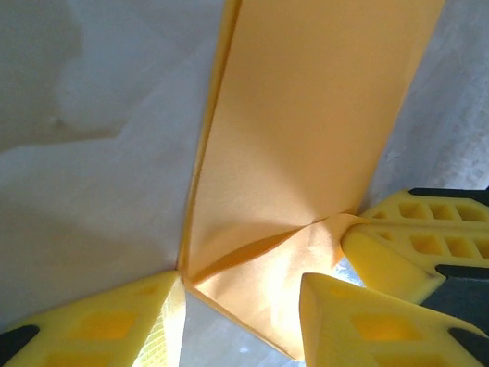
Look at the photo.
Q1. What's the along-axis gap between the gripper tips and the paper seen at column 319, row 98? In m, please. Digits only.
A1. 0.033

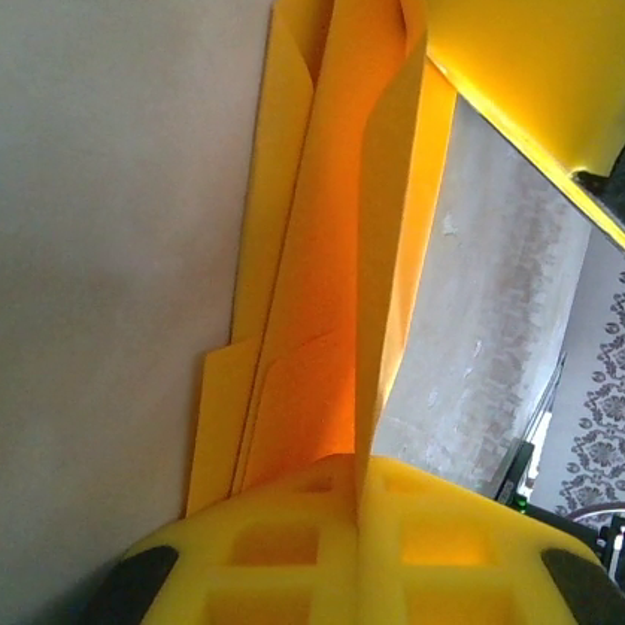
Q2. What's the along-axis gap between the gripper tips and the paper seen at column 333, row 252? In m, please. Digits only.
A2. 0.006

